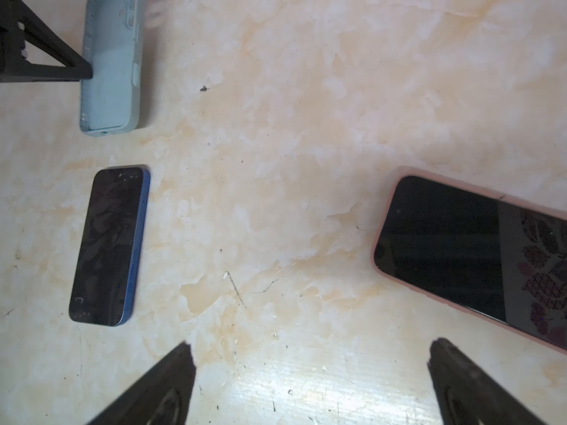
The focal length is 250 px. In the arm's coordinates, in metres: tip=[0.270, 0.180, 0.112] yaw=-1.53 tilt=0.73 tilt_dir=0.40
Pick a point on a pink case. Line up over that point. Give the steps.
Pink case: pixel (513, 270)
Going straight down, the gripper lands at: (348, 310)
Gap right in the image: about 0.107 m
Gap up in the image: about 0.029 m
Image right, in the arm's axes = (cos(yaw), sin(yaw)) = (cos(-1.53), sin(-1.53)) = (0.041, -0.999)
Image up, in the arm's axes = (-sin(yaw), cos(yaw)) = (0.999, 0.041)
Move = gap right * image right + gap up * image up = 0.107 * (0.041, -0.999) + 0.029 * (0.999, 0.041) = (0.033, -0.106) m
New position = tip + move = (0.270, 0.180) + (0.033, -0.106) = (0.303, 0.074) m
Distance to move = sqrt(0.033^2 + (-0.106)^2) = 0.111 m
Lined up already (within 0.02 m)? 0.111 >= 0.02, so no
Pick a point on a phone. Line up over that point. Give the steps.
Phone: pixel (110, 247)
Going straight down, the gripper lands at: (348, 310)
Gap right in the image: about -0.233 m
Gap up in the image: about 0.050 m
Image right, in the arm's axes = (cos(yaw), sin(yaw)) = (cos(-1.53), sin(-1.53)) = (0.041, -0.999)
Image up, in the arm's axes = (-sin(yaw), cos(yaw)) = (0.999, 0.041)
Move = gap right * image right + gap up * image up = -0.233 * (0.041, -0.999) + 0.050 * (0.999, 0.041) = (0.040, 0.235) m
New position = tip + move = (0.270, 0.180) + (0.040, 0.235) = (0.310, 0.415) m
Distance to move = sqrt(0.040^2 + 0.235^2) = 0.238 m
Lined up already (within 0.02 m)? 0.238 >= 0.02, so no
